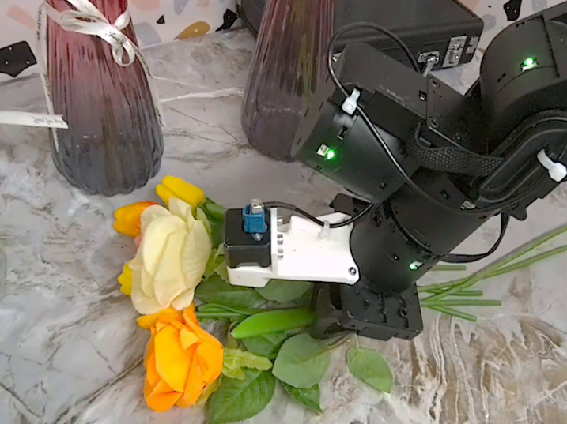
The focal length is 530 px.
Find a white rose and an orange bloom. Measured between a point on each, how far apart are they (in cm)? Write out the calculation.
White rose: at (174, 248), depth ~ 40.0 cm
Orange bloom: at (184, 354), depth ~ 38.2 cm
Offset in the image plane ~ 7.2 cm
Depth offset = 40.0 - 38.2 = 1.8 cm
Distance = sqrt(offset in the image plane**2 + depth offset**2) = sqrt(7.2**2 + 1.8**2) = 7.4 cm
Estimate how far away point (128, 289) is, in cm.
43.0
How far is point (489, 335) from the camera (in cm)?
50.3
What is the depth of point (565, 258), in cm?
58.9
